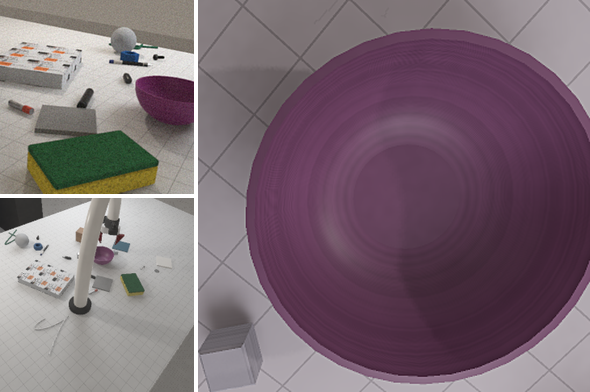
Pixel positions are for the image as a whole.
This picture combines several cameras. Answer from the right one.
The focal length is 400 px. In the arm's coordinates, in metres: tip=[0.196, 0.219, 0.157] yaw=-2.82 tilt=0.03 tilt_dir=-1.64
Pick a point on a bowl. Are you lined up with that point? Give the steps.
Bowl: at (427, 206)
Spot straight below the gripper: (344, 310)
Offset right in the picture ≈ 0.036 m
Offset up in the picture ≈ 0.052 m
Picture right, in the arm's axes = (cos(yaw), sin(yaw)) = (cos(-2.82), sin(-2.82)) = (-0.949, -0.316)
Picture up, in the arm's axes = (-sin(yaw), cos(yaw)) = (0.316, -0.949)
Move = offset right · picture right + offset up · picture up = 0.036 · (-0.949, -0.316) + 0.052 · (0.316, -0.949) = (-0.018, -0.061) m
Goal = tip + move = (0.196, 0.219) + (-0.018, -0.061) = (0.178, 0.158) m
Distance to move = √((-0.018)² + (-0.061)²) = 0.064 m
Lined up (within 0.02 m)? 0.064 ≥ 0.02, so no
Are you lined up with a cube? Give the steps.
Cube: at (231, 357)
Spot straight below the gripper: (344, 310)
Offset right in the picture ≈ -0.049 m
Offset up in the picture ≈ -0.011 m
Picture right, in the arm's axes = (cos(yaw), sin(yaw)) = (cos(-2.82), sin(-2.82)) = (-0.949, -0.316)
Picture up, in the arm's axes = (-sin(yaw), cos(yaw)) = (0.316, -0.949)
Move = offset right · picture right + offset up · picture up = -0.049 · (-0.949, -0.316) + (-0.011) · (0.316, -0.949) = (0.043, 0.026) m
Goal = tip + move = (0.196, 0.219) + (0.043, 0.026) = (0.239, 0.245) m
Distance to move = √(0.043² + 0.026²) = 0.050 m
Lined up (within 0.02 m)? 0.050 ≥ 0.02, so no
